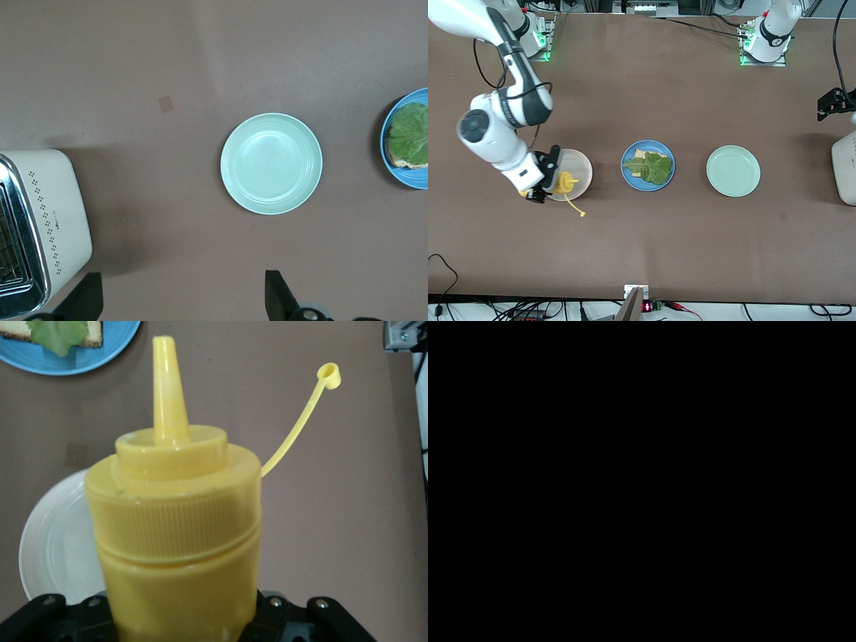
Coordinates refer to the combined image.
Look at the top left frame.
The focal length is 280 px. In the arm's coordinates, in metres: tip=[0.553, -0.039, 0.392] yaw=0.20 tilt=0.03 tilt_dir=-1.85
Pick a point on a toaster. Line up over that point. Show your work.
Toaster: pixel (45, 227)
Going straight down, the gripper lands at: (201, 181)
Error right in the picture: about -0.231 m
Error up in the picture: about -0.043 m
Picture right, in the arm's axes = (cos(yaw), sin(yaw)) = (cos(0.20), sin(0.20)) = (0.980, 0.199)
Picture up, in the arm's axes = (-sin(yaw), cos(yaw)) = (-0.199, 0.980)
Move = error right * picture right + error up * picture up = -0.231 * (0.980, 0.199) + (-0.043) * (-0.199, 0.980) = (-0.218, -0.088) m
Goal = tip + move = (0.553, -0.039) + (-0.218, -0.088) = (0.335, -0.127) m
Distance to move = sqrt((-0.218)^2 + (-0.088)^2) = 0.235 m
Lined up already (within 0.02 m)? 0.235 >= 0.02, so no
